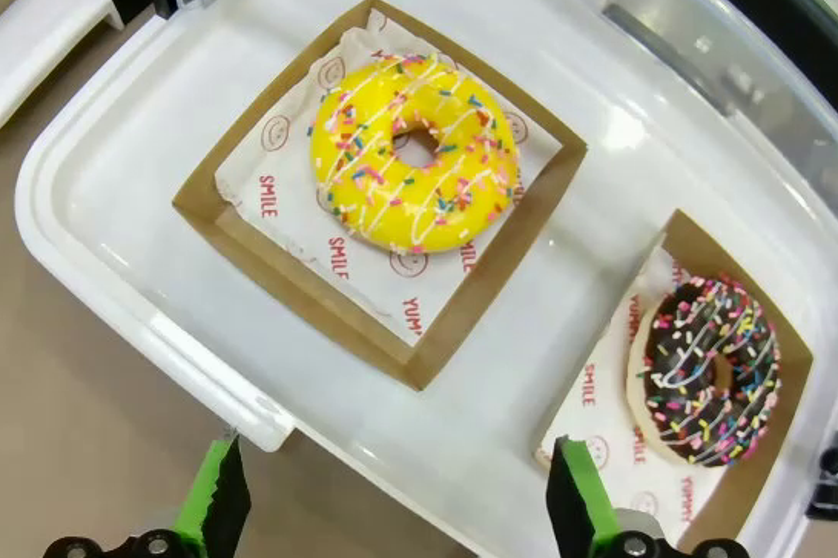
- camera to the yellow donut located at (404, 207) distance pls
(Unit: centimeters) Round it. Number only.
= 22
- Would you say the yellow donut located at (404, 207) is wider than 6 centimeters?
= Yes.
